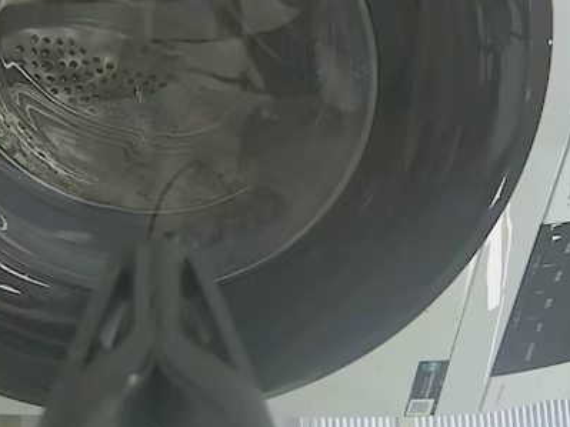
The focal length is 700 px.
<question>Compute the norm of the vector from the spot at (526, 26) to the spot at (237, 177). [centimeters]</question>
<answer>Roughly 21.1 centimeters.</answer>
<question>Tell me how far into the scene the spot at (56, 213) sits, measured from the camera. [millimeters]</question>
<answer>Roughly 530 millimeters.</answer>
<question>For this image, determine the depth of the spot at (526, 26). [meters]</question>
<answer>Roughly 0.411 meters.</answer>
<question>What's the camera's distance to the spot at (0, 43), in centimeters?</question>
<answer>Roughly 45.5 centimeters.</answer>
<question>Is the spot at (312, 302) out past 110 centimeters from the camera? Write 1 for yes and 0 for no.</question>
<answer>0</answer>
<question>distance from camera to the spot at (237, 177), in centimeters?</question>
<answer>Roughly 51.1 centimeters.</answer>
